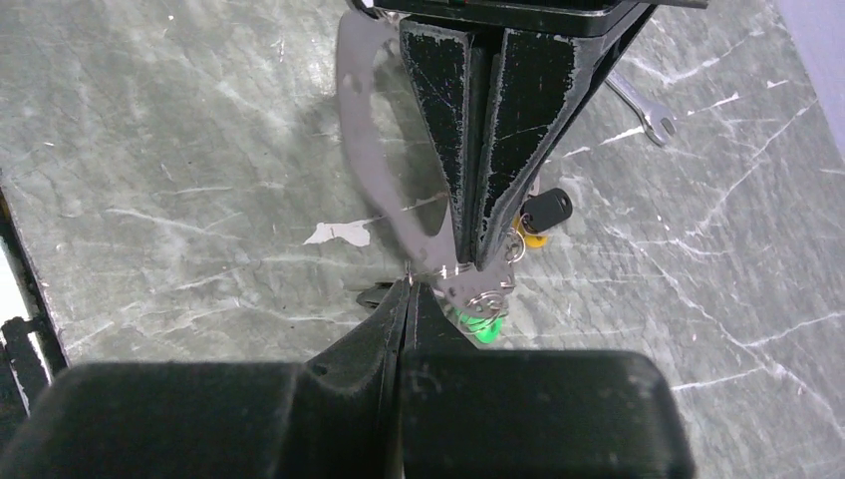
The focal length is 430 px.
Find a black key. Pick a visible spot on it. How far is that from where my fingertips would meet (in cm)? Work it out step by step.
Where the fingertips would meet: pixel (413, 292), depth: about 14.9 cm
Black key: pixel (547, 209), depth: about 27.9 cm
Ahead = object depth - fingertip depth = 27.9 - 14.9 = 13.0 cm
Right of the fingertips: about 8.1 cm
Down from the fingertips: about -3.7 cm
Distance = sqrt(ahead^2 + right^2 + down^2) = sqrt(13.0^2 + 8.1^2 + (-3.7)^2) = 15.8 cm
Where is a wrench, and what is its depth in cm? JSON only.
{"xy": [656, 115], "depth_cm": 35.0}
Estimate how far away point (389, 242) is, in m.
0.233
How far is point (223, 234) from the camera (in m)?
0.199
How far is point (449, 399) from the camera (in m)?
0.032
